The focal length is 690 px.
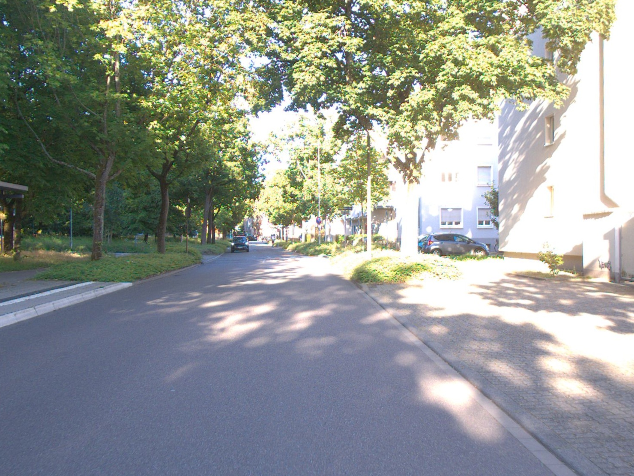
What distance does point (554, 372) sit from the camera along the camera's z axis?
24.4ft

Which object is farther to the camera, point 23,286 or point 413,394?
point 23,286

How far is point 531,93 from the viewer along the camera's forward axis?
18188 millimetres

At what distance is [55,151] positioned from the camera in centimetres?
2964

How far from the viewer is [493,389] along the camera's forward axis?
22.6 ft

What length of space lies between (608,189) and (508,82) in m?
6.75

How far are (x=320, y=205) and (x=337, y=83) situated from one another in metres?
32.9

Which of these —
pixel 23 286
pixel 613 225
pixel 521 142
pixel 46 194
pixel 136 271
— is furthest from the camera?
pixel 521 142

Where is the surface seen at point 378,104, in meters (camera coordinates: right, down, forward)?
(1.87, -3.90, 21.17)

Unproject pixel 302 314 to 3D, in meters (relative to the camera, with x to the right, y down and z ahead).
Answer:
(-0.27, 1.36, 12.91)

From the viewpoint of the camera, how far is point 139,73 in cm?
2776

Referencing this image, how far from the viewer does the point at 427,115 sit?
66.2 feet

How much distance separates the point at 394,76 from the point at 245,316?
912 centimetres

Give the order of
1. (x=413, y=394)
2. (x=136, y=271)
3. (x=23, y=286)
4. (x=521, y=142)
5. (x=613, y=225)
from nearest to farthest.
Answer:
(x=413, y=394) → (x=23, y=286) → (x=613, y=225) → (x=136, y=271) → (x=521, y=142)

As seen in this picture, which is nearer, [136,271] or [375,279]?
[375,279]

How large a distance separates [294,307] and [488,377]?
721cm

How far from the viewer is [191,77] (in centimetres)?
2986

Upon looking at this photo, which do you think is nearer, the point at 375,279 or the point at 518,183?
the point at 375,279

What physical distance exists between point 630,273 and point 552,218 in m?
8.54

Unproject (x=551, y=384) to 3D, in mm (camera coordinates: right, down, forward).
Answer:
(2368, 1405, 6964)

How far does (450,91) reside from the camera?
18610 millimetres

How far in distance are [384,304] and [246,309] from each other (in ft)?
10.3

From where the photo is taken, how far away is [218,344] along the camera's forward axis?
9441mm
